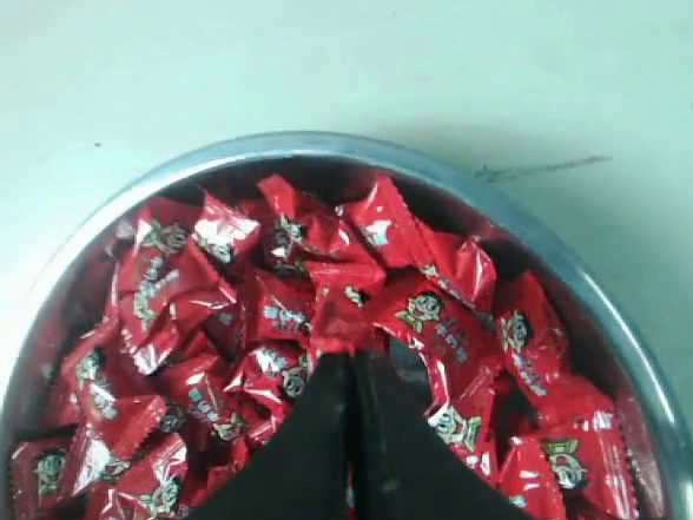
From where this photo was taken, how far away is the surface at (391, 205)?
~17.8 centimetres.
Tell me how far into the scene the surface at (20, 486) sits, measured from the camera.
~21.8 centimetres.
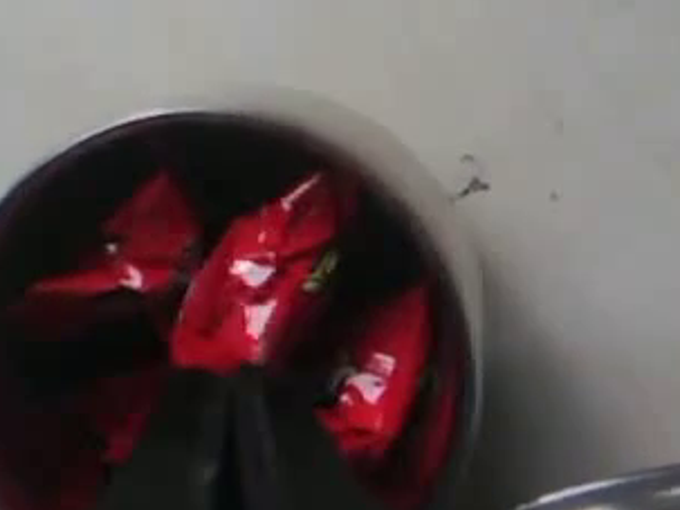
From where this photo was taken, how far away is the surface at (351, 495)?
~9.2 centimetres.
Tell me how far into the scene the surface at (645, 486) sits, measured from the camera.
~17.9 centimetres.
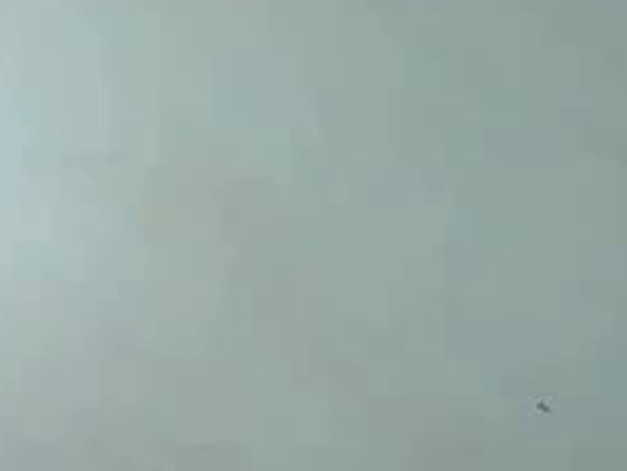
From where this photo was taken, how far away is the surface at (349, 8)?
~34.1 centimetres.
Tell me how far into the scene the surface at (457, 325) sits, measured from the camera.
~30.9 centimetres.
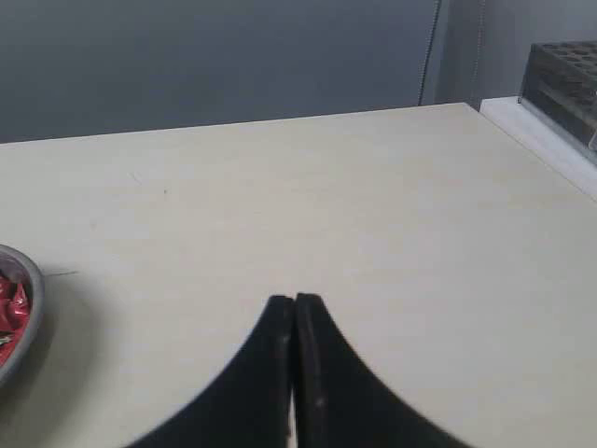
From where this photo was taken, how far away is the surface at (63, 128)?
~83.9 centimetres.
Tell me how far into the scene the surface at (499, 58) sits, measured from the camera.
~87.4 centimetres.
